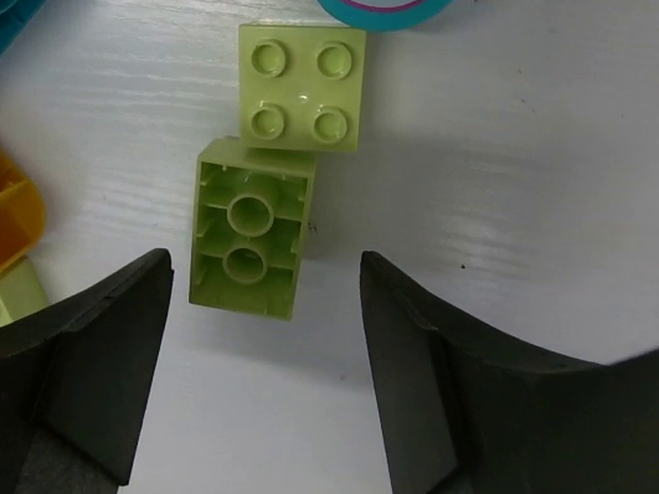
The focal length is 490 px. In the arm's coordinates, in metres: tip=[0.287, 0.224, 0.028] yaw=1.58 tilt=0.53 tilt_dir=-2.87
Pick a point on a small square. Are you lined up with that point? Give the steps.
Small square: at (300, 72)
Where the gripper would land: (263, 261)
Offset right in the image ≈ 0.012 m
Offset up in the image ≈ 0.057 m
Image right, in the arm's axes = (cos(yaw), sin(yaw)) = (cos(1.58), sin(1.58)) = (-0.009, 1.000)
Image up, in the arm's axes = (-sin(yaw), cos(yaw)) = (-1.000, -0.009)
Move = offset right × image right + offset up × image up = 0.012 × (-0.009, 1.000) + 0.057 × (-1.000, -0.009) = (-0.057, 0.011) m
Target = tip + move = (0.287, 0.224) + (-0.057, 0.011) = (0.230, 0.235) m
Length of the move = √((-0.057)² + 0.011²) = 0.058 m
Lined up (within 0.02 m)? 0.058 ≥ 0.02, so no
